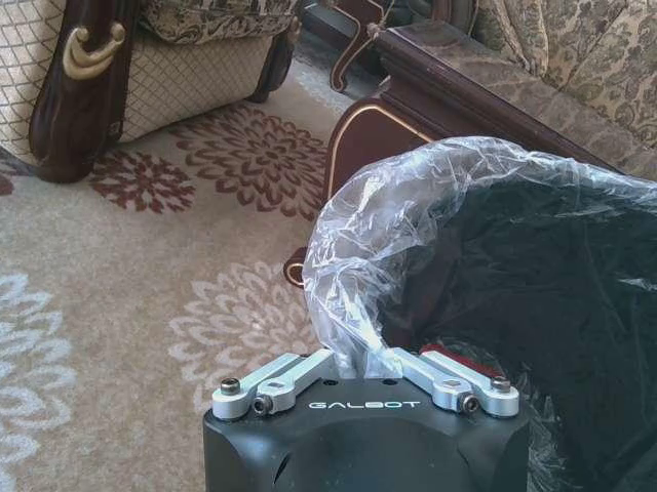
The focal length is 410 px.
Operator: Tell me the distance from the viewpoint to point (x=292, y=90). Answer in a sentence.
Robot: That's 64.9in.
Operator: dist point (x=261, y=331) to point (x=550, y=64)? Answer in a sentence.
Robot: I'd say 79.4in.
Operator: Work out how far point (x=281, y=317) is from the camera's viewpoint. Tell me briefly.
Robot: Approximately 30.7in.
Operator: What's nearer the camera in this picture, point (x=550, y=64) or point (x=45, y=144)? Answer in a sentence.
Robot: Point (x=45, y=144) is closest.
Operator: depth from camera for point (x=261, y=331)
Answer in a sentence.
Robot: The depth is 28.9in.
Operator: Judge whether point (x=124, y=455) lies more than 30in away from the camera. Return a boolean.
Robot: false
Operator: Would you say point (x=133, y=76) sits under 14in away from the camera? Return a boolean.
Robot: false
